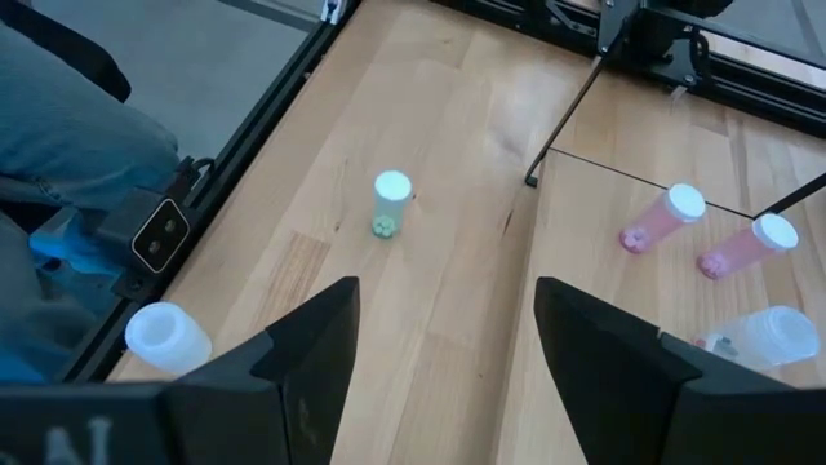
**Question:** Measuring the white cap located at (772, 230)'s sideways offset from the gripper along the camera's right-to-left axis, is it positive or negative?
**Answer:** negative

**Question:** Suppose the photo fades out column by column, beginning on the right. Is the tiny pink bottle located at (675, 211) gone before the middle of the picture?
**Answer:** yes

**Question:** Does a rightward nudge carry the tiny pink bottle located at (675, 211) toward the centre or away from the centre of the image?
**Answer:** away from the centre

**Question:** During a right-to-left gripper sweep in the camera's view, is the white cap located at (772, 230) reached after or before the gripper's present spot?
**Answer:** before

